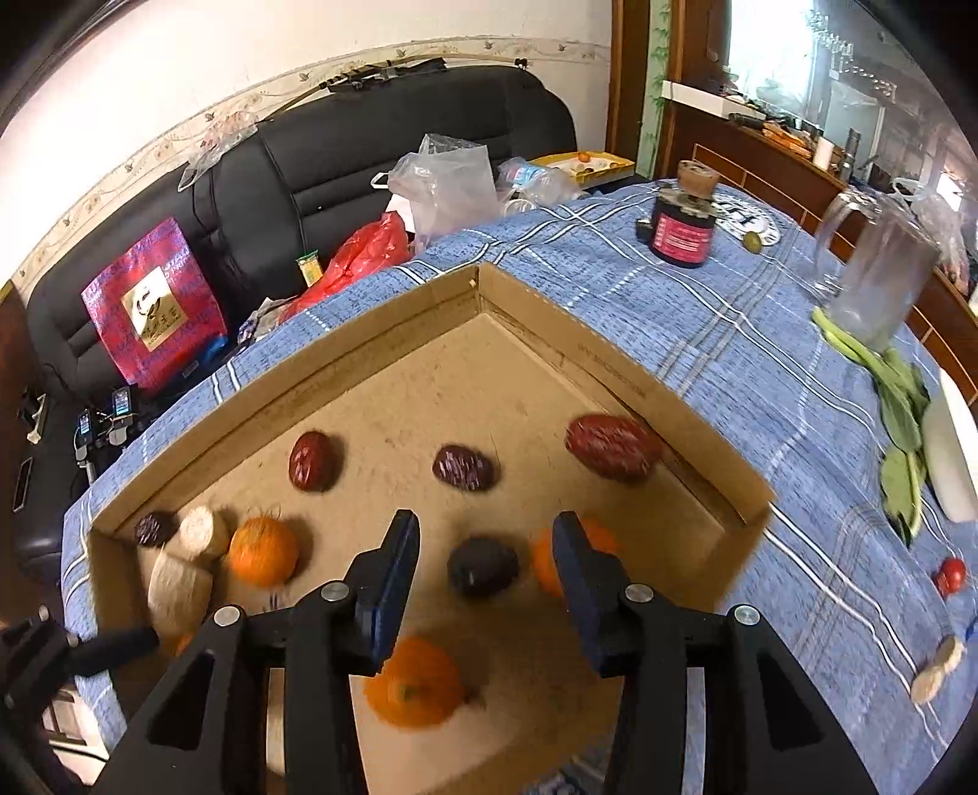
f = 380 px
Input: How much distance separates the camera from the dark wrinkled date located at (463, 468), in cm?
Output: 16.0 cm, roughly.
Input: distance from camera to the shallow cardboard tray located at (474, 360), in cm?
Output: The shallow cardboard tray located at (474, 360) sits about 21.4 cm away.
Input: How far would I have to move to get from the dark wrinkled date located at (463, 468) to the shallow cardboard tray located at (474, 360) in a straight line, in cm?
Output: Looks like 7.7 cm.
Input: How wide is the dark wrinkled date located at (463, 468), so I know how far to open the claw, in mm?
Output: Close to 18 mm.
